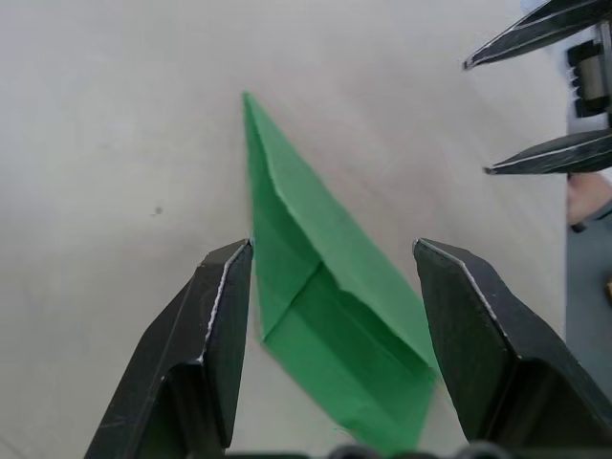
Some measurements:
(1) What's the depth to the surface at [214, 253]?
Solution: That's 8 centimetres.
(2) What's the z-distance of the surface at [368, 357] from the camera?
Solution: It's roughly 16 centimetres from the lens.
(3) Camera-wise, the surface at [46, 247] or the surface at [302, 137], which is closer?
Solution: The surface at [46, 247].
